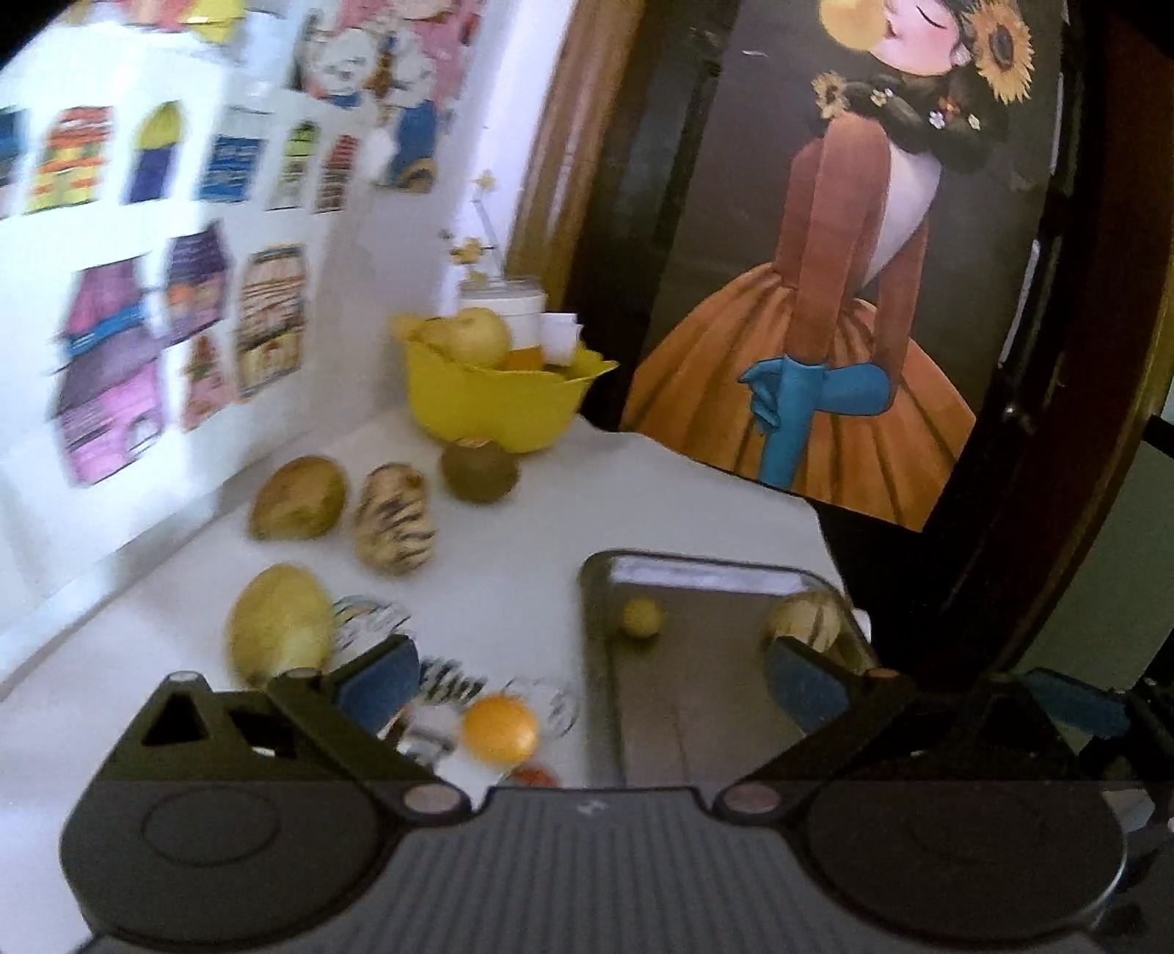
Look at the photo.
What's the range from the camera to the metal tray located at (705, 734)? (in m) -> ~0.273 metres
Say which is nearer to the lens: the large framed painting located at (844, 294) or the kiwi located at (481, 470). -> the kiwi
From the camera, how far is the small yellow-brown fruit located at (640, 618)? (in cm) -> ~32.5 centimetres
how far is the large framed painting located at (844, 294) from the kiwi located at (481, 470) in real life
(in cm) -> ~63.1 centimetres
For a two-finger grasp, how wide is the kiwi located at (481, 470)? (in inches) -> ~2.4 inches
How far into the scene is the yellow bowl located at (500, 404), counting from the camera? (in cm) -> ~44.8 centimetres
